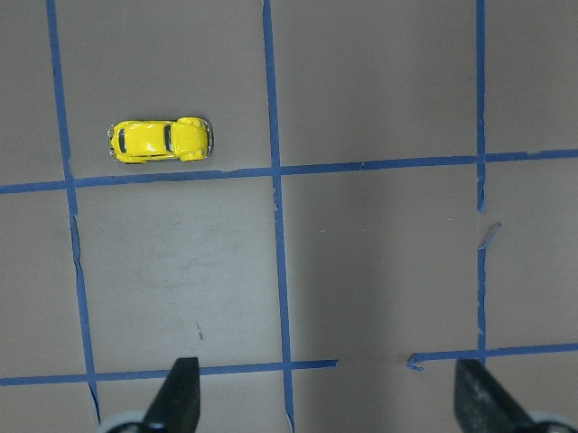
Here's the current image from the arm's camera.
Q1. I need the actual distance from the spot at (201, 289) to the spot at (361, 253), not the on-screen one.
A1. 19.7 centimetres

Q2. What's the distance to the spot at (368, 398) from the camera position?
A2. 52.4 centimetres

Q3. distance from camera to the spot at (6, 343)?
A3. 50.7 centimetres

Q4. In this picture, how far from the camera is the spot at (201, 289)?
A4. 50.4 centimetres

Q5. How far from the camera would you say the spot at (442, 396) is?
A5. 52.6 centimetres

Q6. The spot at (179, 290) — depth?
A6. 50.4 centimetres

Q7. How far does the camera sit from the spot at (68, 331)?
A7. 50.7 centimetres

